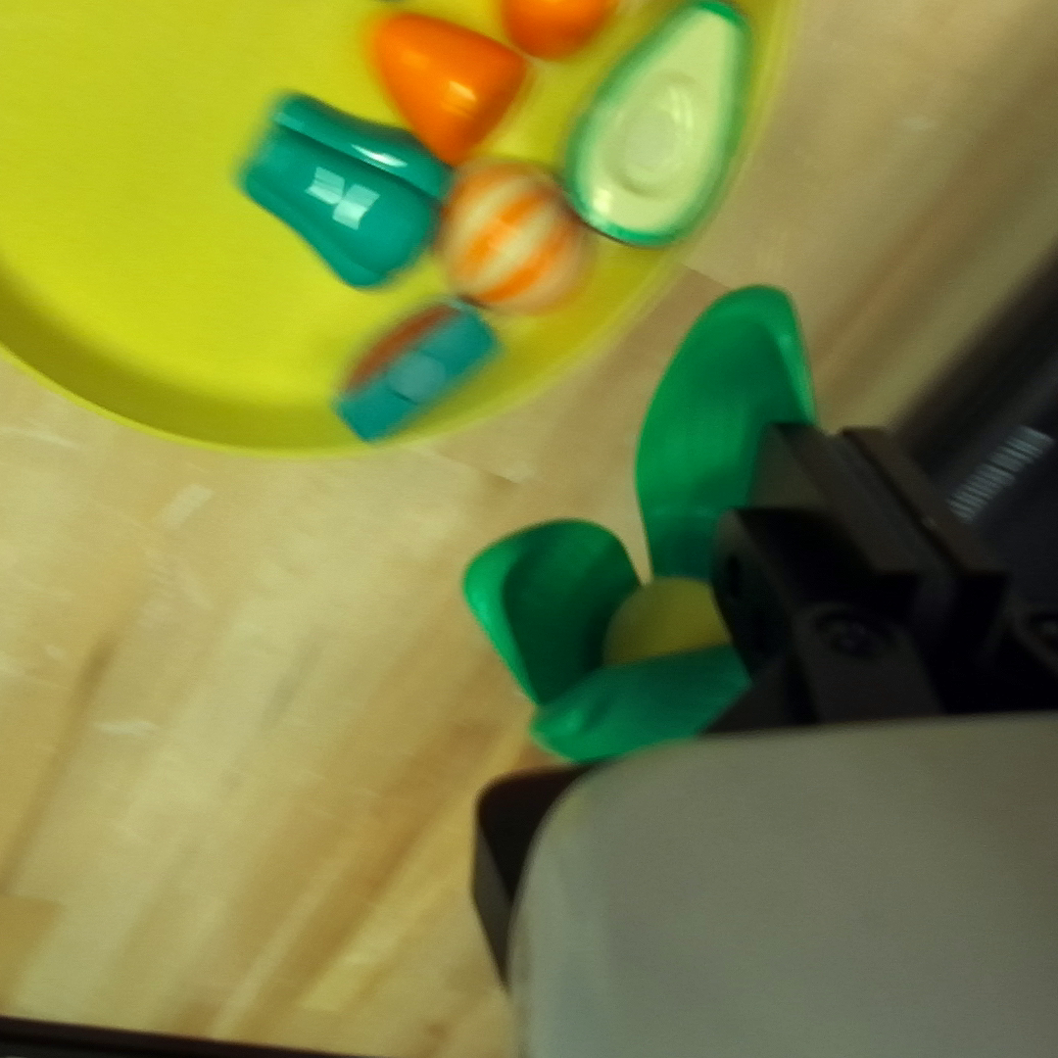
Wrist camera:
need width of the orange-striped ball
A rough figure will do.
4cm

